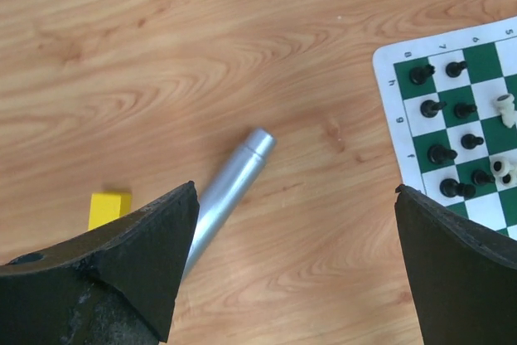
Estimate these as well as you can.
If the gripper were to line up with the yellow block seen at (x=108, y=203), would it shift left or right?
Left

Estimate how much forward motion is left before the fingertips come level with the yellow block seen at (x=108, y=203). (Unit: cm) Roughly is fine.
Around 7 centimeters

